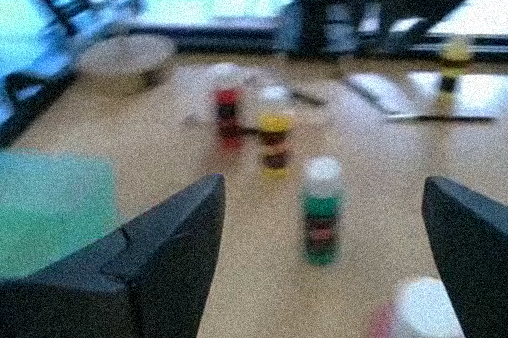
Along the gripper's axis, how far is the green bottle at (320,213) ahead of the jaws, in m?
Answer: 0.210 meters
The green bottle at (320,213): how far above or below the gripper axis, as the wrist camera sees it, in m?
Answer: down 0.137 meters
